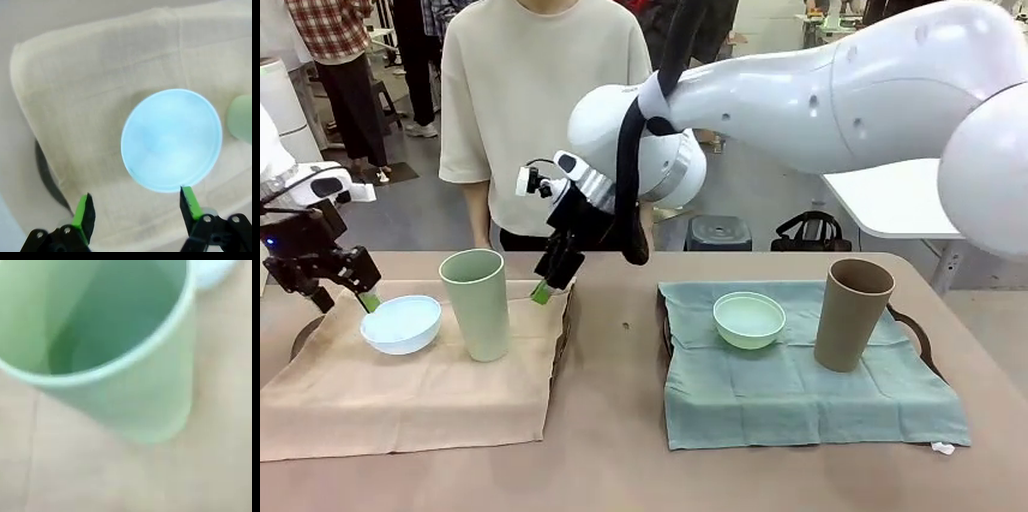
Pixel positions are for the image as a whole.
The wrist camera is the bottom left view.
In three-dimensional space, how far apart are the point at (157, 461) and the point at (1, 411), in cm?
About 13.8 centimeters, straight-line.
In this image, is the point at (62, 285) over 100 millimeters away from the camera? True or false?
true
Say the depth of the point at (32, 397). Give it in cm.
The camera is 29.0 centimeters from the point at (32, 397).
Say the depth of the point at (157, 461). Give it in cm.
Maybe 24.9 centimeters.
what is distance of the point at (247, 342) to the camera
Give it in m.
Maybe 0.262 meters.
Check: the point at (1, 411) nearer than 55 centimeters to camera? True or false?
true
